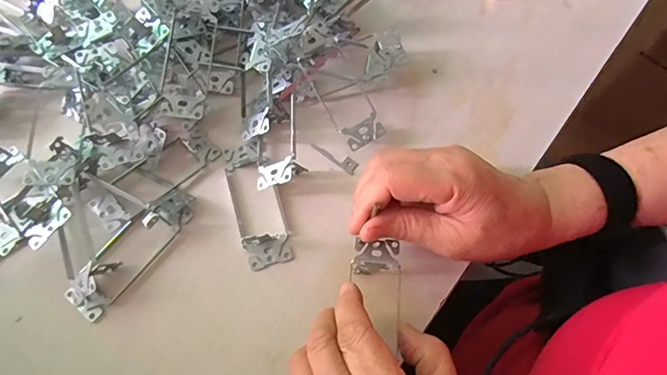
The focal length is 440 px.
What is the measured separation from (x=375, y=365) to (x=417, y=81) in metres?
0.254

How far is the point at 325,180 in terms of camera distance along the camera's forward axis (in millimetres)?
359

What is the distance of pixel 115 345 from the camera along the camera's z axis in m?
0.313

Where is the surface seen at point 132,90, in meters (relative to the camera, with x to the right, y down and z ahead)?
(-0.163, -0.078, 0.355)

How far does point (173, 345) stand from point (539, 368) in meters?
0.275

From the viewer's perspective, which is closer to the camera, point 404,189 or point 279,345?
point 404,189

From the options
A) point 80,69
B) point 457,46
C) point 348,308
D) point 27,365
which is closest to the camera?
point 348,308

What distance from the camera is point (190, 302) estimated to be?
32.4cm

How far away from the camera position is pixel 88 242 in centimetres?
33.3

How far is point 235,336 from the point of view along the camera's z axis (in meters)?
0.316

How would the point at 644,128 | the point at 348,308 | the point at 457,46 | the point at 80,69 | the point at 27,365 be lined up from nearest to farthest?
the point at 348,308 < the point at 27,365 < the point at 80,69 < the point at 457,46 < the point at 644,128

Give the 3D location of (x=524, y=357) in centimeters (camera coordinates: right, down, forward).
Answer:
(15.0, 13.4, 34.4)

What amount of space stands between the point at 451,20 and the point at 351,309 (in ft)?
0.968

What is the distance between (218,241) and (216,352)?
0.081 meters

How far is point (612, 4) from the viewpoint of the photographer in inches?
16.88

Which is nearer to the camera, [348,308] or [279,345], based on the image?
[348,308]

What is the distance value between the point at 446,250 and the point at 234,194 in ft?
0.559

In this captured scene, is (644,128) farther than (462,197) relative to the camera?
Yes

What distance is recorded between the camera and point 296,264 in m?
0.334

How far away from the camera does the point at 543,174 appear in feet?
1.035

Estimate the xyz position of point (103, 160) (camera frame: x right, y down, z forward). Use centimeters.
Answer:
(-17.5, -2.1, 33.4)

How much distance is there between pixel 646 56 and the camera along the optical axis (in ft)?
2.482

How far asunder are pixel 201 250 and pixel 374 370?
16.8 cm
